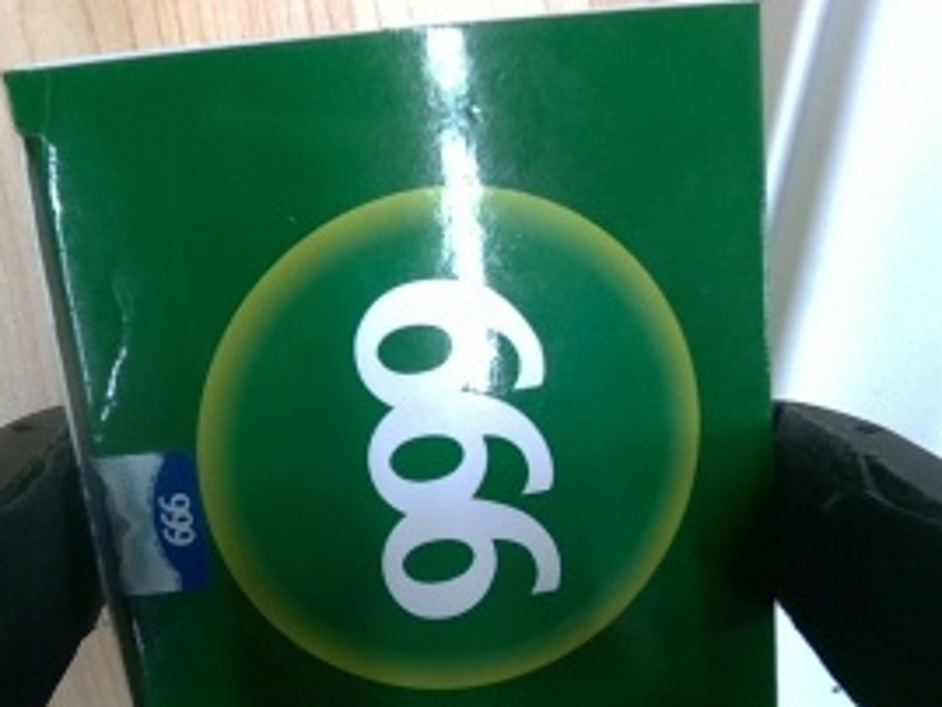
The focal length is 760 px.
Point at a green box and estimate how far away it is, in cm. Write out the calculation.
Pixel: (404, 232)
Opposite edges: (80, 453), (763, 385)
Apparent size = √((763 − 80)² + (453 − 385)²) = 686 px
Physical size ≈ 7.4 cm
Distance from the camera = focal length × physical size ÷ apparent size = 760 × 7.4 ÷ 686 = 8.2 cm
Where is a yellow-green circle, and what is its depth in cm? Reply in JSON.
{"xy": [316, 253], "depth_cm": 7.5}
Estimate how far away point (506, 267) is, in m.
0.077
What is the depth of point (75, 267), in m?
0.073
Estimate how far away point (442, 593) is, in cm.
8.3
